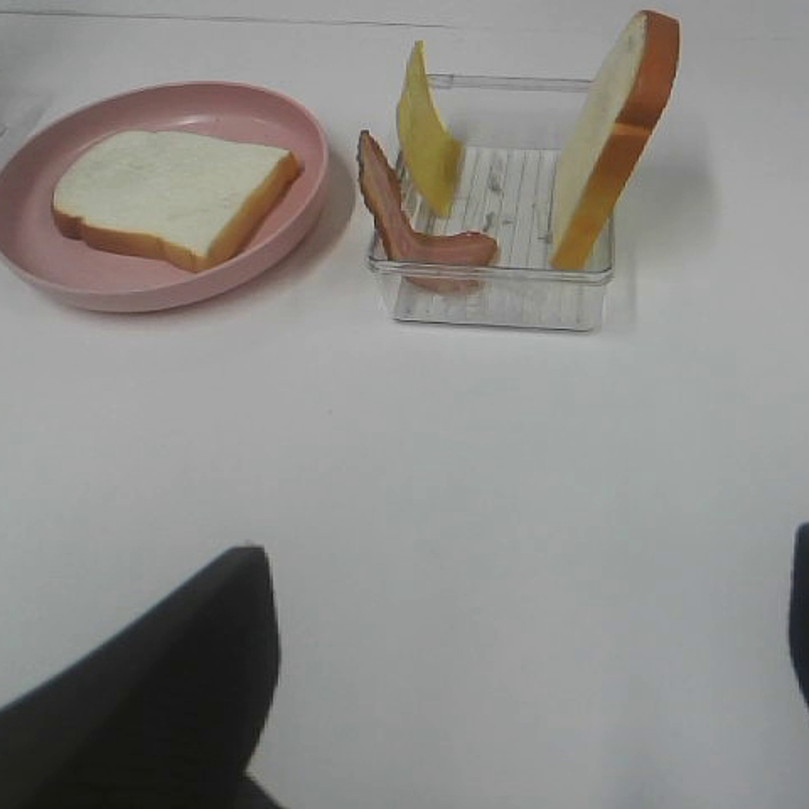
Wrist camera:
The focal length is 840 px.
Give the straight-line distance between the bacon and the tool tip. The fingertips are 39.4 centimetres from the bacon.
